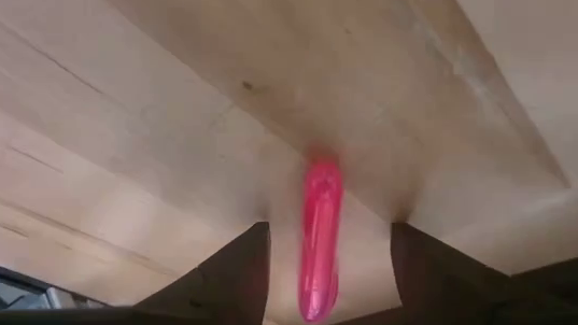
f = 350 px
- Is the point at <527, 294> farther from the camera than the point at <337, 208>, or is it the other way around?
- The point at <337, 208>
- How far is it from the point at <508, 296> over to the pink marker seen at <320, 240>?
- 5.0 cm
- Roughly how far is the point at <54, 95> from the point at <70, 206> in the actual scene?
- 4.6 cm
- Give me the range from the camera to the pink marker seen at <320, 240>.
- 9.9 cm
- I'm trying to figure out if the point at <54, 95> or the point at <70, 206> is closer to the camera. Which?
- The point at <54, 95>
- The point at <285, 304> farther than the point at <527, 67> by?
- 8.6 cm
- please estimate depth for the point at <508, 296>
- 6.0 cm
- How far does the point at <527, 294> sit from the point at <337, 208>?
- 4.6 cm
